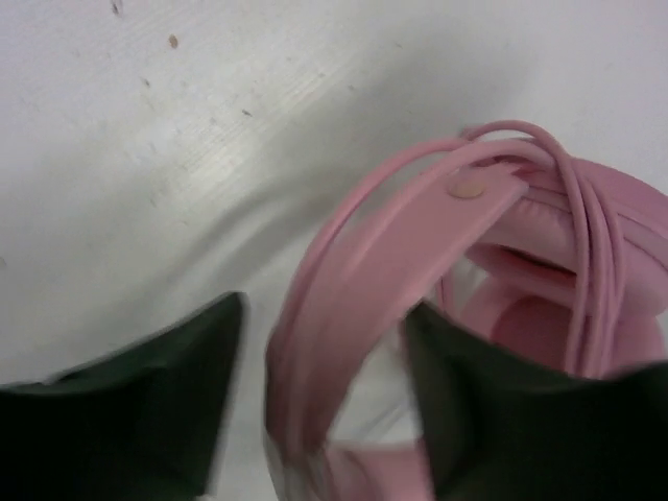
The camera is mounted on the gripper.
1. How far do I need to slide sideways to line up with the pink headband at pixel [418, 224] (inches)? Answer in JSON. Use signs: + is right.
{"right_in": 1.1}
